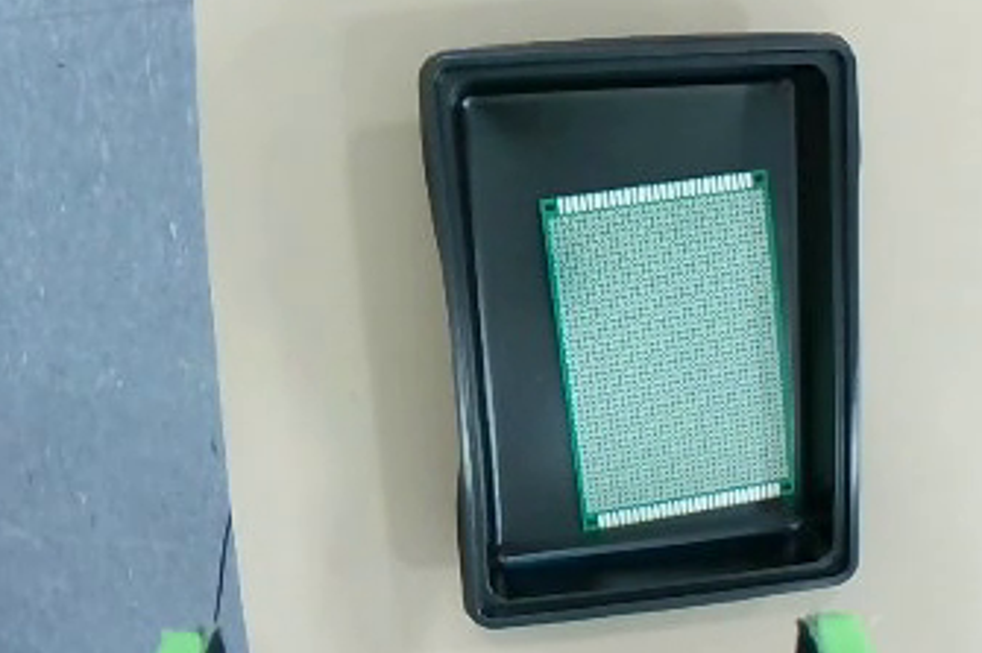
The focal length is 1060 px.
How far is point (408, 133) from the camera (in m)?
0.34
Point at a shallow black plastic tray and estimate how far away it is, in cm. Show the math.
Location: (561, 115)
Opposite edges: (453, 340), (853, 309)
Size in the image = sqrt((853 - 453)**2 + (340 - 309)**2) = 401 px
Physical size ~ 13.2 cm
Depth = focal length * physical size / size in the image = 1060 * 13.2 / 401 = 34.9 cm
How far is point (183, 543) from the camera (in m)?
1.26
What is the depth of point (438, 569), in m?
0.37
